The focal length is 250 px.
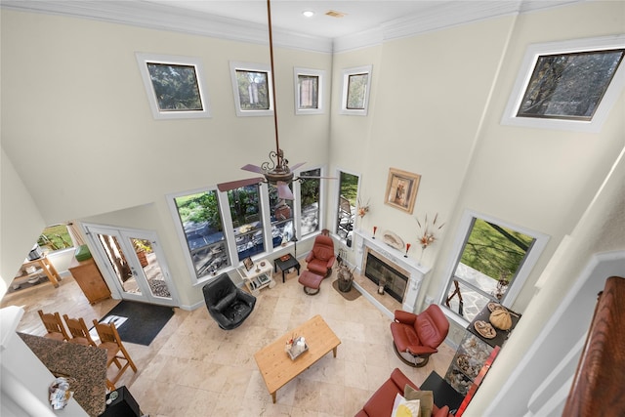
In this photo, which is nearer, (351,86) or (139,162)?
(139,162)

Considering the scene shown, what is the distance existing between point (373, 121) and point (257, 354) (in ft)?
16.3

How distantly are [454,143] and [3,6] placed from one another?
605 cm

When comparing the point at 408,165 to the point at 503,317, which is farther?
the point at 408,165

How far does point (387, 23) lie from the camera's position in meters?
4.29

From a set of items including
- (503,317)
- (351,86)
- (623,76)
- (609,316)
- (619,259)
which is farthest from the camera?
(351,86)

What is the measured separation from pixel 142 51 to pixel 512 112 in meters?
5.38

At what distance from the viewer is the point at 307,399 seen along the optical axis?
13.5 ft

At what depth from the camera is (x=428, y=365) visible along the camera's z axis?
181 inches

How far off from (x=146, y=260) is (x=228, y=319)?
2363 mm

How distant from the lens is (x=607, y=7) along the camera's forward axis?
259cm

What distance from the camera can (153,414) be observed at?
3914mm

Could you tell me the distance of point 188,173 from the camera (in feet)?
15.2

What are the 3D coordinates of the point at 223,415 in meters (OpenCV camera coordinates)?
(-1.42, 3.28, 3.90)

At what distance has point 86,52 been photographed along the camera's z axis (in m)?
3.32

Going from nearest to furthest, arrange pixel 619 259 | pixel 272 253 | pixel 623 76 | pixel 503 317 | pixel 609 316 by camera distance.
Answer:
pixel 609 316 → pixel 619 259 → pixel 623 76 → pixel 503 317 → pixel 272 253

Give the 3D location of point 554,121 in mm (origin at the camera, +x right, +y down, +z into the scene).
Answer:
(3010, -1082, 3061)

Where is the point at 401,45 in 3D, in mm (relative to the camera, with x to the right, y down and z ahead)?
(1548, -2825, 4258)

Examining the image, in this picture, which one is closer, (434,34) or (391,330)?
(434,34)

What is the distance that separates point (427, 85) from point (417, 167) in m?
1.36

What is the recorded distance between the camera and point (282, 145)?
18.5 feet

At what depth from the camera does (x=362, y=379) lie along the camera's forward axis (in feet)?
14.4

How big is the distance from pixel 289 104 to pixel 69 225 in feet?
21.4
